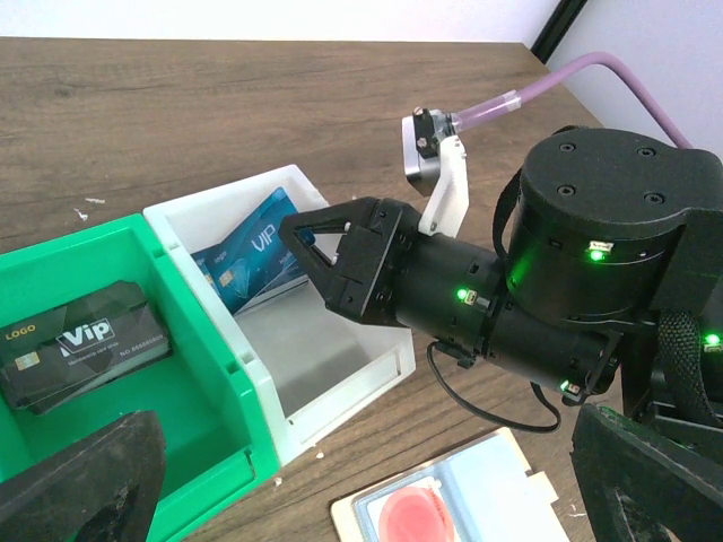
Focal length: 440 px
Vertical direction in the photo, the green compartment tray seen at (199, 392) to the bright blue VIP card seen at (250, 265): up.
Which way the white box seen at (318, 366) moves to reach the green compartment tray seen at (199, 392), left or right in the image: left.
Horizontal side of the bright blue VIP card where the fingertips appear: right
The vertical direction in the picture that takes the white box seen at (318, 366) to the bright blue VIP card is up.
